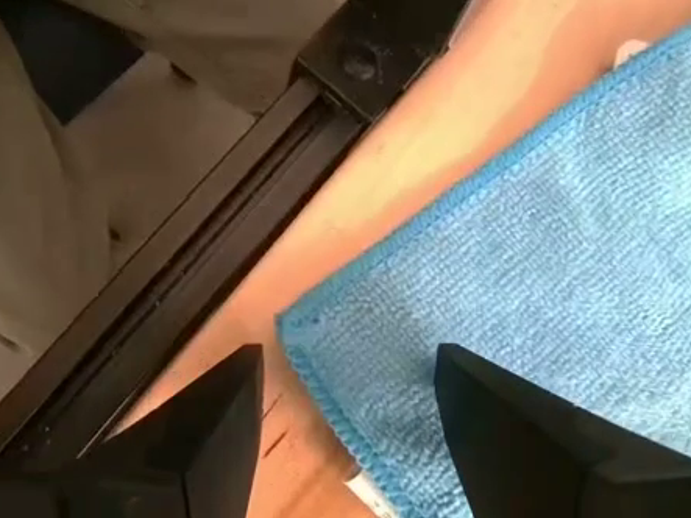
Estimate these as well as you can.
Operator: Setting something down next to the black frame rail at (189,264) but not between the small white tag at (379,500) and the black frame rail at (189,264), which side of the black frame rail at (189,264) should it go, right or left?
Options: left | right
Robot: left
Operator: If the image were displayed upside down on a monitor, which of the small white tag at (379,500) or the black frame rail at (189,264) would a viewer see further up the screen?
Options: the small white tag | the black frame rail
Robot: the small white tag
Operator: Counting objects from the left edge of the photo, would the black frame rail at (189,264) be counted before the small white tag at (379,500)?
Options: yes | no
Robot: yes
